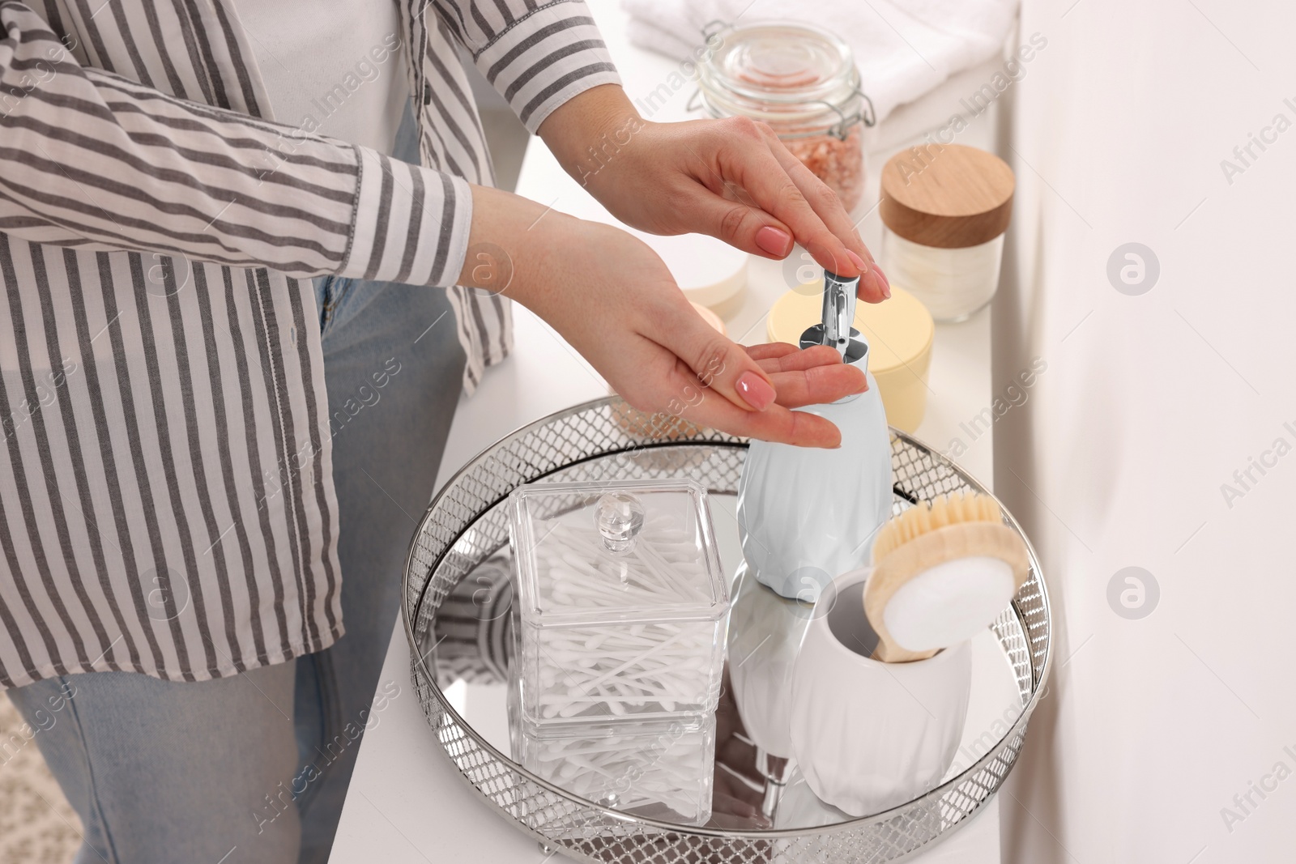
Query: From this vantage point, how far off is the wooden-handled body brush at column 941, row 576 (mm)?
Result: 618
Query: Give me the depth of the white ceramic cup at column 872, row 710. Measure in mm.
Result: 678
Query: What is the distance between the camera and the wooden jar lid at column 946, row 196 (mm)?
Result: 1004
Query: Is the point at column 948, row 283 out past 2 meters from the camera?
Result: No.
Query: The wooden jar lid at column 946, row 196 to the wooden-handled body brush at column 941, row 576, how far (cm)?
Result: 45
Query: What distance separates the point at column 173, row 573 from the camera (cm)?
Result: 83
